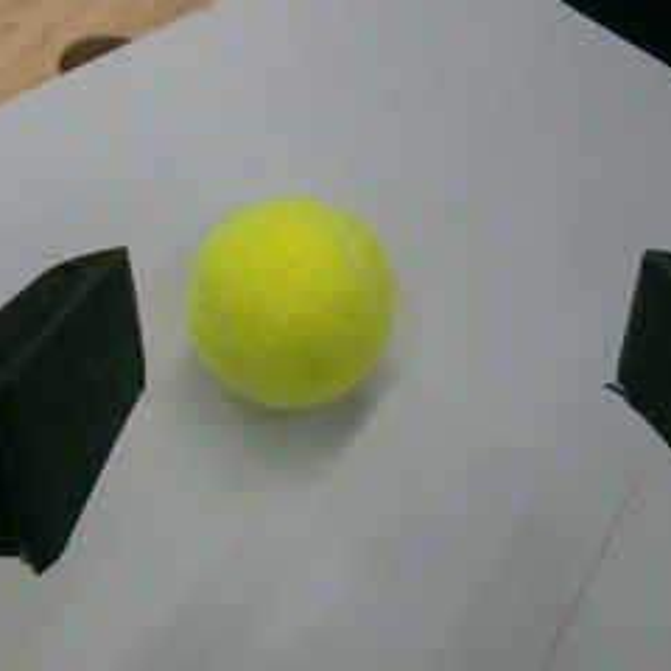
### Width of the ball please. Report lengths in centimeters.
I'd say 6.2 cm.

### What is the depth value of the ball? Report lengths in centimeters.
It's about 16.7 cm away.

